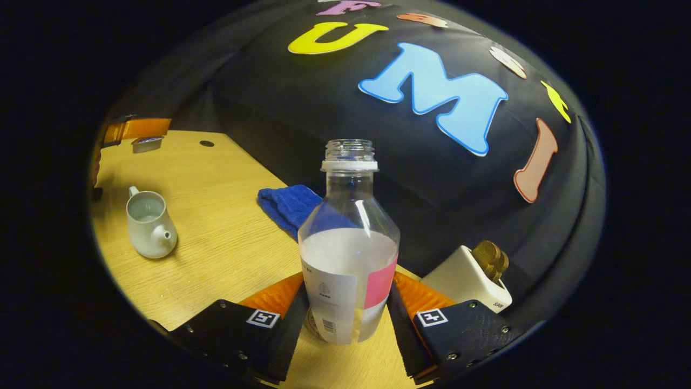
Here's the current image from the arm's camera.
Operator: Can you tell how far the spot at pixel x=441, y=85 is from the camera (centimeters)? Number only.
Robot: 29.0
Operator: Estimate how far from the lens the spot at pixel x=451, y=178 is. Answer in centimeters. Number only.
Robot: 33.9
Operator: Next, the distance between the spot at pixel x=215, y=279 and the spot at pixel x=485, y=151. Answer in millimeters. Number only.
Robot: 582
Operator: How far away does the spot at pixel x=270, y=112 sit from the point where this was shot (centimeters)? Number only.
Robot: 43.4
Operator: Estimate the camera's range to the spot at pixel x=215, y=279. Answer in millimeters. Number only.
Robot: 149
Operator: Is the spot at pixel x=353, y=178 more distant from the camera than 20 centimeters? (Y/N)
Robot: N
